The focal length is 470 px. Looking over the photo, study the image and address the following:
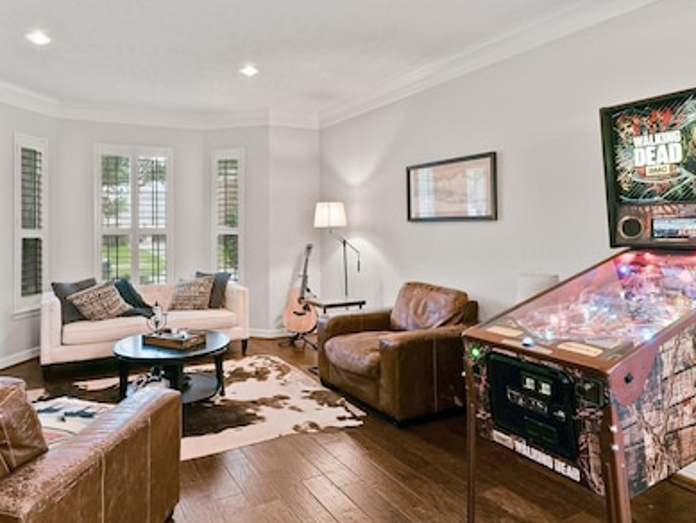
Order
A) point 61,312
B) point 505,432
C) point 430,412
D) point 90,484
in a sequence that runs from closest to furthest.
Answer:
1. point 90,484
2. point 505,432
3. point 430,412
4. point 61,312

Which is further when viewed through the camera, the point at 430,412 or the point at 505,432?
the point at 430,412

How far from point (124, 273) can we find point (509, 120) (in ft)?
14.3

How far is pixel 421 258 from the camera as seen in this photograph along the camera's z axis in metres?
4.49

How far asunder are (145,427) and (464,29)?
3.25 metres

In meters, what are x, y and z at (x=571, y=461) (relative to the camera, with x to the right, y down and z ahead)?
(0.72, 0.65, 1.74)

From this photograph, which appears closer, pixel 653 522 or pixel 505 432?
pixel 505 432

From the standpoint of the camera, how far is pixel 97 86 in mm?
4271

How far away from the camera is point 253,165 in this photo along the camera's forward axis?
5.59 meters

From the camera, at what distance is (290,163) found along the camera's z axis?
568 cm

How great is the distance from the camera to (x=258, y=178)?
18.3 feet

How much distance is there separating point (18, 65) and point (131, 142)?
5.71 feet

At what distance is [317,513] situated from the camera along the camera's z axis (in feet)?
7.64

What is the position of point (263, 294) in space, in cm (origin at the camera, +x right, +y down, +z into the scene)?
(-105, 39, 565)

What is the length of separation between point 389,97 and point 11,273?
4.11 metres

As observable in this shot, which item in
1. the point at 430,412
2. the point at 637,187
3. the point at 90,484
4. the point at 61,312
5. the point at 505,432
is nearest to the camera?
the point at 90,484

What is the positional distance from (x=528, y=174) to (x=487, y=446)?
1.85 metres

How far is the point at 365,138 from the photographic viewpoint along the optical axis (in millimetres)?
5093

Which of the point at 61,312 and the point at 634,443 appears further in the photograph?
the point at 61,312

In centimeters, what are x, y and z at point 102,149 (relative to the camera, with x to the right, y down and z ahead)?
(-286, -131, 508)

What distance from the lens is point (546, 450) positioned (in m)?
1.82

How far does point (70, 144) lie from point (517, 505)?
5.22 meters

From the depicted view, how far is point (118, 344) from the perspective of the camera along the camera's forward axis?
11.0 feet
